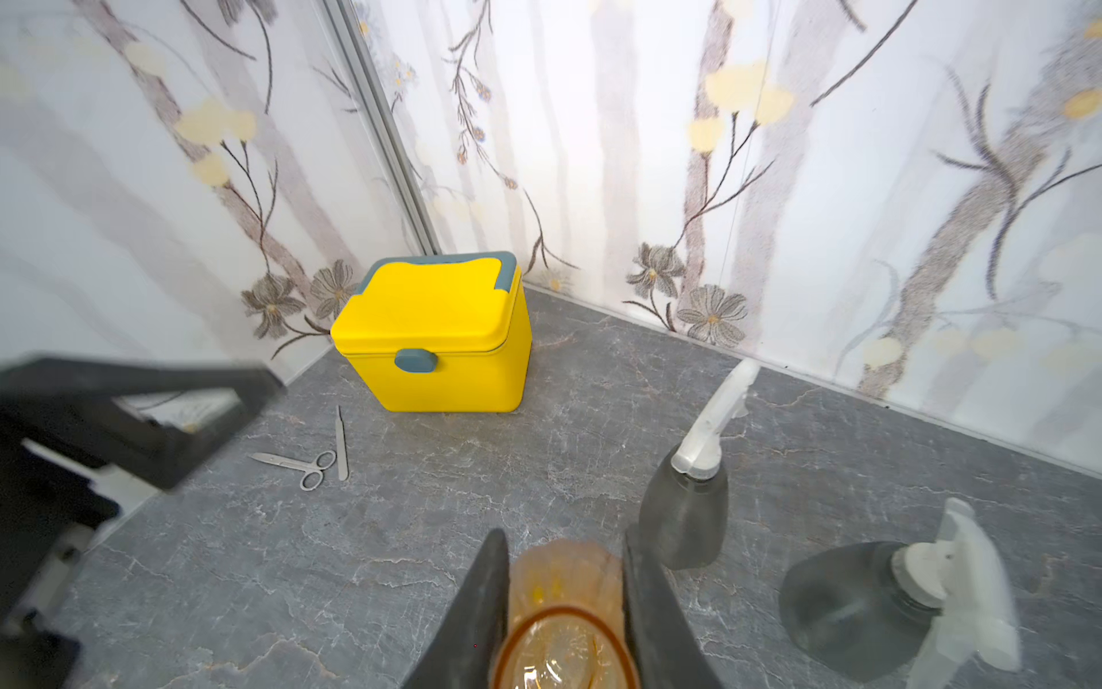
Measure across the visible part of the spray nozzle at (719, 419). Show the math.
True size ≈ 9.4 cm
Opposite edges: (689, 475), (752, 360)
Size in pixels = √((752 - 689)² + (475 - 360)²) = 131 px
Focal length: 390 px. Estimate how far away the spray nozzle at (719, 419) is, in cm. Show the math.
Depth = focal length × true size / size in pixels = 390 × 9.4 / 131 = 28.0 cm
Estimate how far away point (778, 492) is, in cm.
43.1
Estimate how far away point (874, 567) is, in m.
0.27
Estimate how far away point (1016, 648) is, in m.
0.17
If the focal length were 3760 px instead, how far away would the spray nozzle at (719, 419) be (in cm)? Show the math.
Depth = focal length × true size / size in pixels = 3760 × 9.4 / 131 = 269.8 cm
